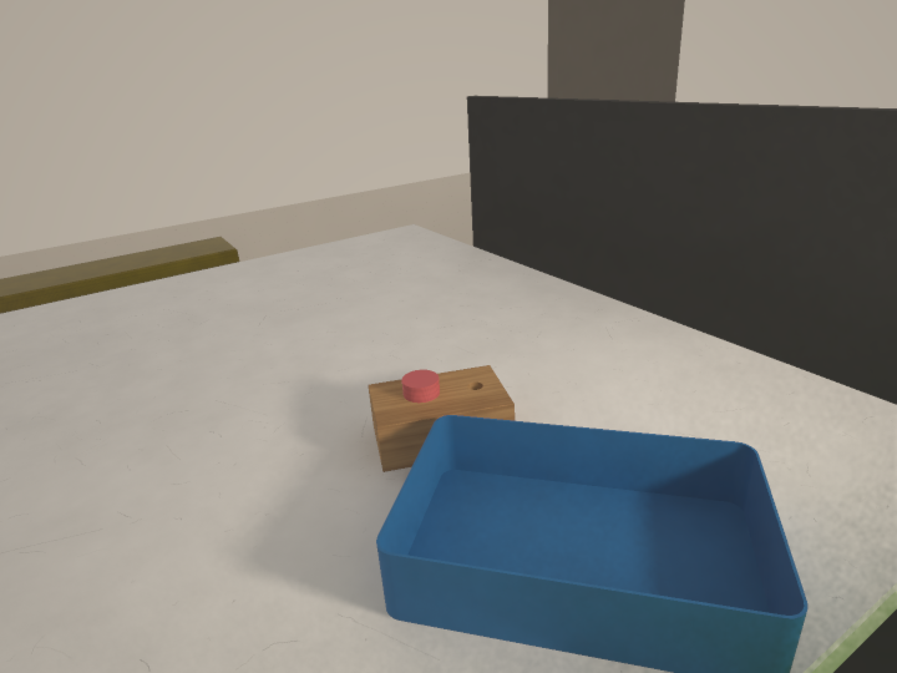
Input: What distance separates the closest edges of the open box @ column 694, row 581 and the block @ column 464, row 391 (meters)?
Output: 0.014
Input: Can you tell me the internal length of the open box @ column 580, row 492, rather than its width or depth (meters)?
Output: 0.227
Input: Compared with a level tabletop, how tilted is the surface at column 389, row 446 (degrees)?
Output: 90
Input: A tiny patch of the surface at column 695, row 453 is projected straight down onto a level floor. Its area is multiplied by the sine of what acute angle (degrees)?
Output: 0
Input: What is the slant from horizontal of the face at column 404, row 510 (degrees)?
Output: 90
